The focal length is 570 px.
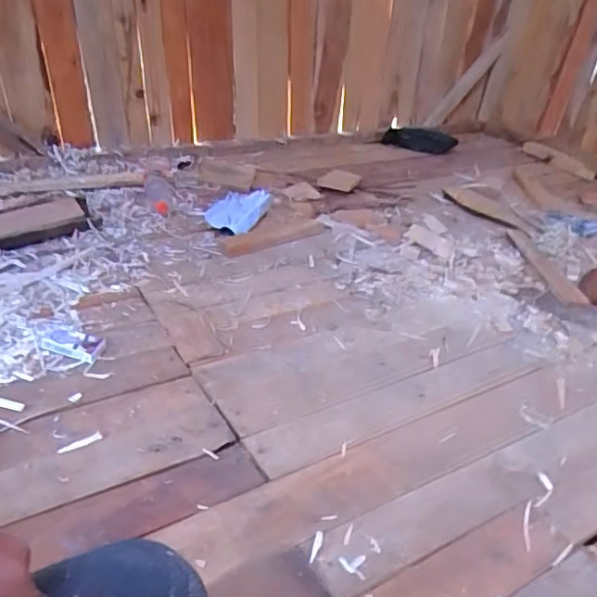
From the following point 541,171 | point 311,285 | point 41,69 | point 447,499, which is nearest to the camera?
point 447,499

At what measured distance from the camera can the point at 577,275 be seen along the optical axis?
1.399 m

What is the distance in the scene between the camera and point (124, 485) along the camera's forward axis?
750 mm

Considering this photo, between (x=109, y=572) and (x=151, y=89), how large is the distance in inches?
60.04

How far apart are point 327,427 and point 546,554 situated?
0.346 meters

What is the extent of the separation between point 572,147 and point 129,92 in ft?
5.152

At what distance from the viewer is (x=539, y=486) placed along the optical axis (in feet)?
2.744

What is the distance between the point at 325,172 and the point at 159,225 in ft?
1.959

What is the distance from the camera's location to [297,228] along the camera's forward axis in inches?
56.76

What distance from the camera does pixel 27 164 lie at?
4.947 feet

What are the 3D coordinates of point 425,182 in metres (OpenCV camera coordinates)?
(0.390, -0.351, 1.807)

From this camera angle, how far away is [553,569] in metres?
0.723

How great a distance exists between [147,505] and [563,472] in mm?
625

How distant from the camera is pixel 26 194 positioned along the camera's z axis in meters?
1.376

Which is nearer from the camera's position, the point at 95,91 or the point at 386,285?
the point at 386,285

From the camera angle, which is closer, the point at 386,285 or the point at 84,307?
the point at 84,307

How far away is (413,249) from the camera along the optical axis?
141.2 cm

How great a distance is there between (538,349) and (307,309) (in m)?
0.464

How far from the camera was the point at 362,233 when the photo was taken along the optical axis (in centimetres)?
146.6

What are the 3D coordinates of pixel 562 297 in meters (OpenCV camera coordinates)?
(0.587, 0.001, 1.295)

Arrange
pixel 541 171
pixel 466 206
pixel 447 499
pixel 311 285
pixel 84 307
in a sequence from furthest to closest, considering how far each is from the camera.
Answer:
1. pixel 541 171
2. pixel 466 206
3. pixel 311 285
4. pixel 84 307
5. pixel 447 499

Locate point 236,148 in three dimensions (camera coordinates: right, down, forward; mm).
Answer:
(-193, -459, 1821)

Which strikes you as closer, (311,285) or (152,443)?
(152,443)
